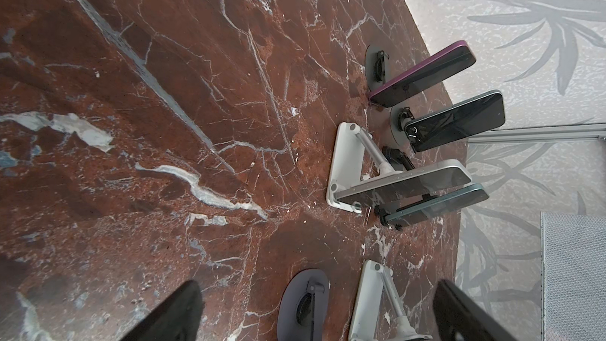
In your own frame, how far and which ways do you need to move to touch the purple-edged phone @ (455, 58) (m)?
Should be 0.189 meters right, 0.039 meters up and 0.291 meters forward.
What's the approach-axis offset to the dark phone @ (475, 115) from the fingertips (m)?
0.321 meters more.
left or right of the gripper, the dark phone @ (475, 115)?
I'm going with right.
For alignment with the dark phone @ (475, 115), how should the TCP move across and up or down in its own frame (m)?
Aligning the claw with the dark phone @ (475, 115) in the end effector's frame takes 0.257 meters right and 0.046 meters down.
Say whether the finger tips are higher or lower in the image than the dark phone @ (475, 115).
The finger tips are lower in the image.
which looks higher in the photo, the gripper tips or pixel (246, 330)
The gripper tips are higher in the photo.
